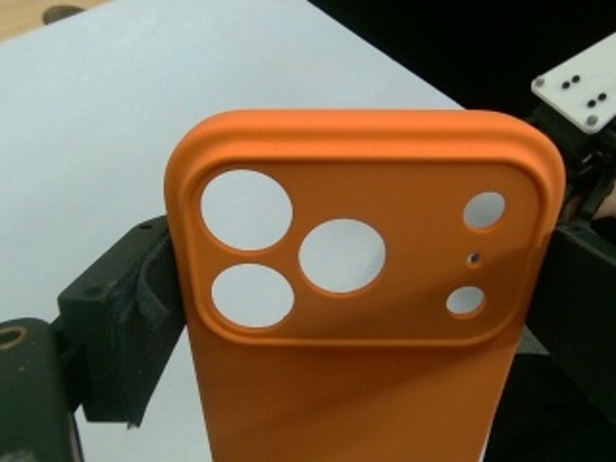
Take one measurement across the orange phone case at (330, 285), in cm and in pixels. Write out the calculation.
Actual size ≈ 7.1 cm
Endpoints: (181, 285), (534, 285)
Size in pixels = 534 − 181 = 353 px
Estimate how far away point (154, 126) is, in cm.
35.5
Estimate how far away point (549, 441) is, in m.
0.333
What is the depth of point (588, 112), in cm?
25.4
